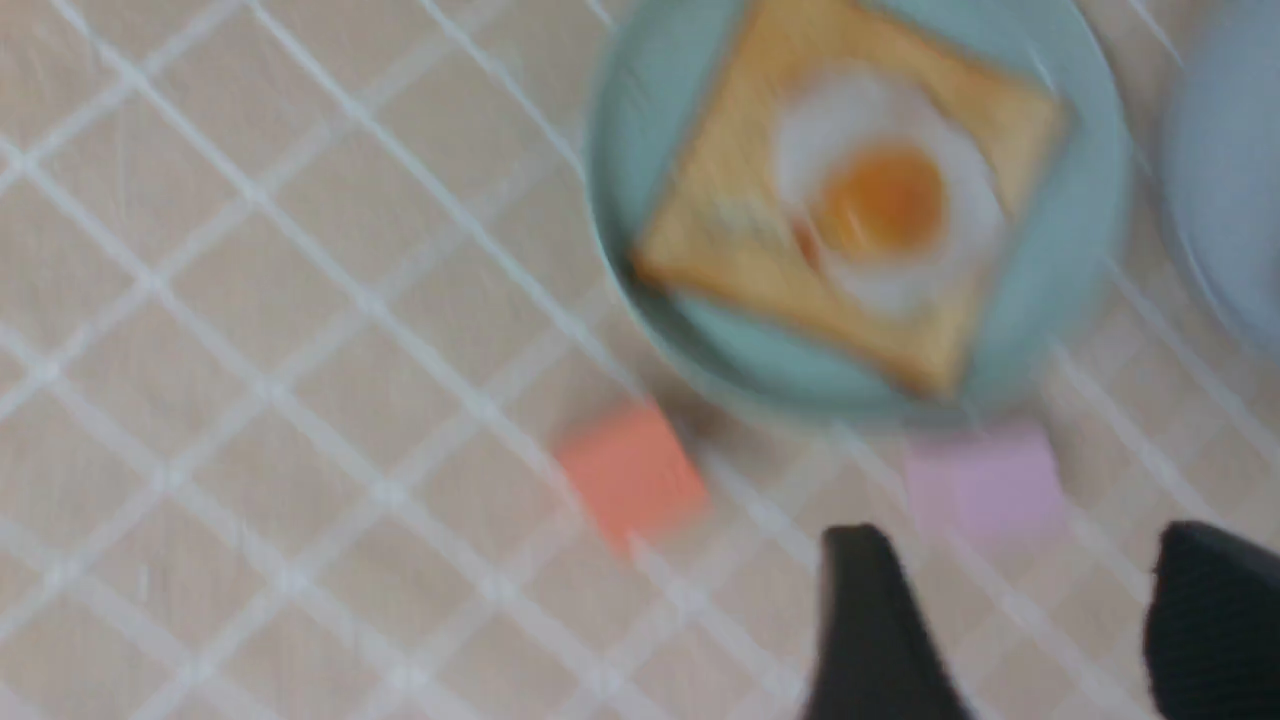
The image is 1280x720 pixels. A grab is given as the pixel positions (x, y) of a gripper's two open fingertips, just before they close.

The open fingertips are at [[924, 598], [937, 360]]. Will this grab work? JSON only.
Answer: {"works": true}

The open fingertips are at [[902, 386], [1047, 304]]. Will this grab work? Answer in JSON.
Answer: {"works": false, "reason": "misses"}

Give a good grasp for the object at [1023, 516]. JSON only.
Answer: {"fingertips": [[868, 513], [1052, 439]]}

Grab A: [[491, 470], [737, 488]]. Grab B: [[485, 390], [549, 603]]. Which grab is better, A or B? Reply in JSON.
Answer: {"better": "A", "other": "slips"}

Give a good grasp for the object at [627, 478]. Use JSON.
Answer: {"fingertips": [[541, 515], [695, 424]]}

